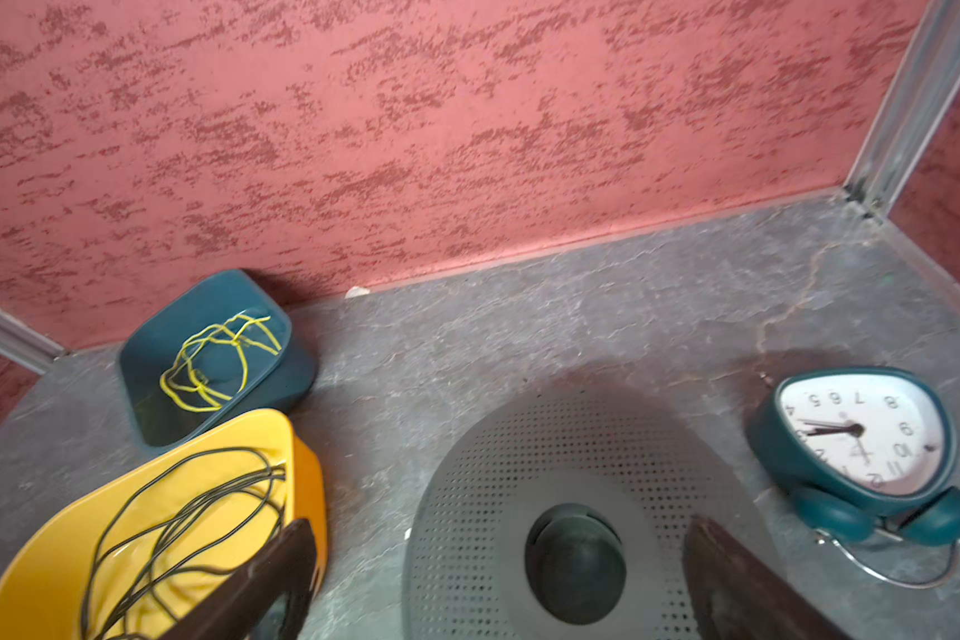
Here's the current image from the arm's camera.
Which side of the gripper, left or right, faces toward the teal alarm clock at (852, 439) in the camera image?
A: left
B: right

B

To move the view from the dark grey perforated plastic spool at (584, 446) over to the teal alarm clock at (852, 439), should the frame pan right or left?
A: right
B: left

A

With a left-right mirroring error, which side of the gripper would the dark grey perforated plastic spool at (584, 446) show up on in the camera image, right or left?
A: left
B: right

A

